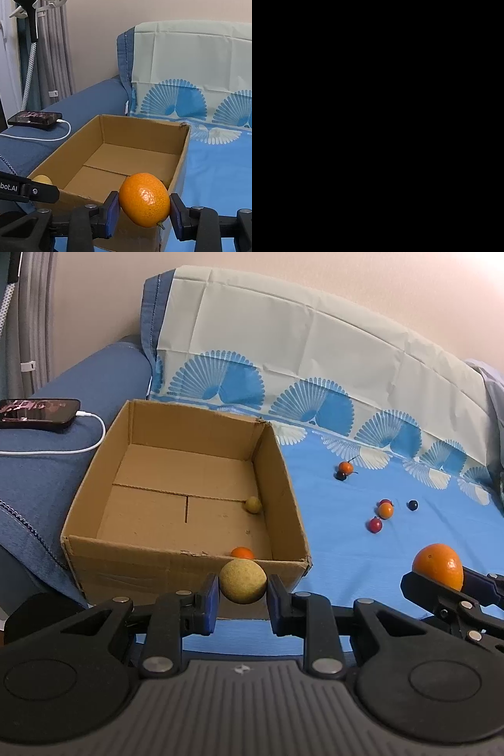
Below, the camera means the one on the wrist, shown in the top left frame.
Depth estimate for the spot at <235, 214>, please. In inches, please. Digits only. 16.8
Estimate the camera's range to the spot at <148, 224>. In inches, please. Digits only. 4.6
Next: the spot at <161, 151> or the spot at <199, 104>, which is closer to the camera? spot at <161, 151>
